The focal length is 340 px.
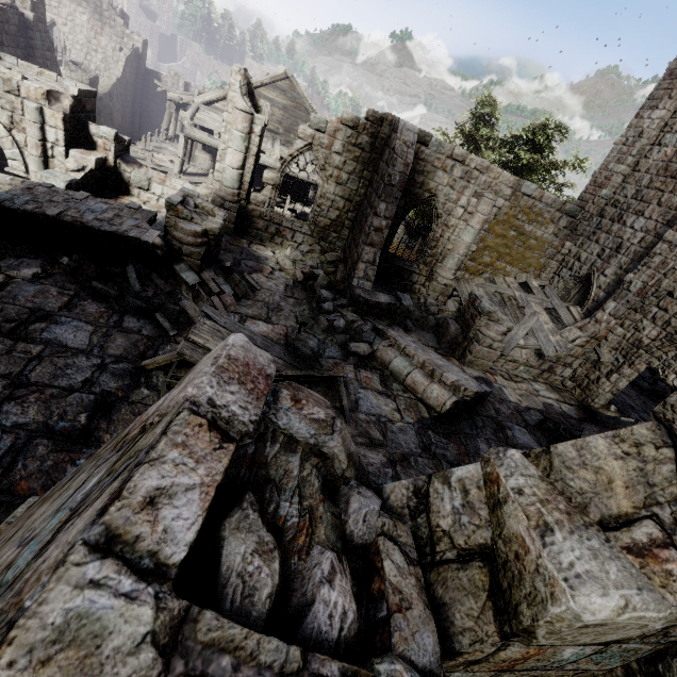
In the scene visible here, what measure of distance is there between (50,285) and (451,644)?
962 cm

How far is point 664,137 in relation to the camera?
13.0m

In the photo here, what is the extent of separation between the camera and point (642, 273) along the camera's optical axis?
39.3ft

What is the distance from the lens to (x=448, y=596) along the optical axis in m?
1.68

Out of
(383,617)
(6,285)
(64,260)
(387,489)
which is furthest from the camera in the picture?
(64,260)

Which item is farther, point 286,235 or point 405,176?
point 286,235

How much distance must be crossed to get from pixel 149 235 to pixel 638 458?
369 inches

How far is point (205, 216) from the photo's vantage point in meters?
9.66

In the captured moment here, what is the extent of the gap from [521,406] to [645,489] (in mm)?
10533

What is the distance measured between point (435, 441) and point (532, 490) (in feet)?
22.5

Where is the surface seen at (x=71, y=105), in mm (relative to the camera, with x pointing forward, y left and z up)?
(11082, 8679, 7575)

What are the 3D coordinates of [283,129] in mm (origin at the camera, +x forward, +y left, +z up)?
(19697, 3173, 12108)

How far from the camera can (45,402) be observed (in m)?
5.41

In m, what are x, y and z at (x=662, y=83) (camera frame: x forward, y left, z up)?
(13.20, -12.56, 9.89)

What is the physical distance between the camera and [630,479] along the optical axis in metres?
1.78

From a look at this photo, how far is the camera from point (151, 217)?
8764mm

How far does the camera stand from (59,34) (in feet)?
108

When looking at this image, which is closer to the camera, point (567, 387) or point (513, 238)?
point (567, 387)

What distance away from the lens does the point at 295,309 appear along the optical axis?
10.9 m

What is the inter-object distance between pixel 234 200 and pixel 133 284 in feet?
21.2

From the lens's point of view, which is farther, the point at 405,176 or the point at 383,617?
the point at 405,176

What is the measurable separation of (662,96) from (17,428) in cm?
2172

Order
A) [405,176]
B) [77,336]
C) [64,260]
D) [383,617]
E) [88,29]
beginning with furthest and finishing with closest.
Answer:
[88,29] → [405,176] → [64,260] → [77,336] → [383,617]
